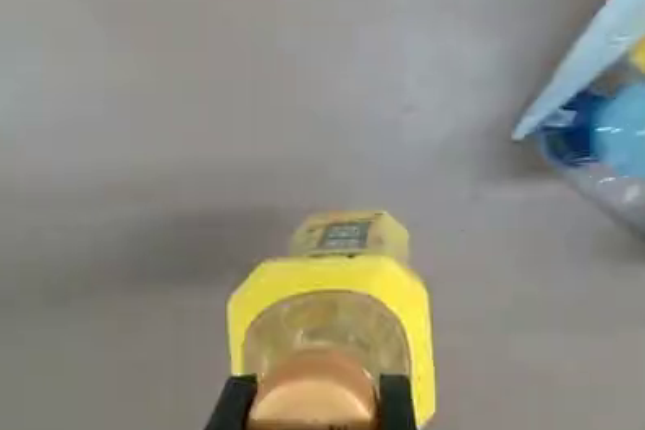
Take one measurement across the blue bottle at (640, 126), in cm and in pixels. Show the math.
Real size ≈ 6.5 cm
Edge pixels: (640, 83), (640, 178)
Apparent size = 178 − 83 = 95 px
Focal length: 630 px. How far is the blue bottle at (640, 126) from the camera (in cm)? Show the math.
Distance from the camera = focal length × real size / apparent size = 630 × 6.5 / 95 = 43.1 cm
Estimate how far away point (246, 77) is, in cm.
58.6
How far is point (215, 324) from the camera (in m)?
0.603
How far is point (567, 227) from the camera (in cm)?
61.3
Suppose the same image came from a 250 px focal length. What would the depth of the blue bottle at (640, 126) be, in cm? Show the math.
Distance from the camera = focal length × real size / apparent size = 250 × 6.5 / 95 = 17.1 cm
